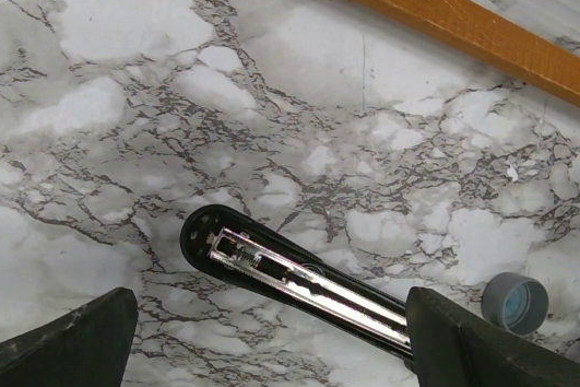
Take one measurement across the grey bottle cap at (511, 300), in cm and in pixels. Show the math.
Physical span ≈ 3.7 cm
Edge pixels: (485, 288), (545, 316)
Span in pixels = √((545 - 485)² + (316 - 288)²) = 66 px
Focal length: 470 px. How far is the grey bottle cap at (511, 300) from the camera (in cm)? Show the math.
Distance = focal length × physical span / span in pixels = 470 × 3.7 / 66 = 26.3 cm
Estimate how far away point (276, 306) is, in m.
0.22
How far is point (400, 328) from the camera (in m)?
0.22
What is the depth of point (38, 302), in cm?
19.1
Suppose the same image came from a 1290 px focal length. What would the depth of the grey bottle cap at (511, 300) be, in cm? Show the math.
Distance = focal length × physical span / span in pixels = 1290 × 3.7 / 66 = 72.3 cm
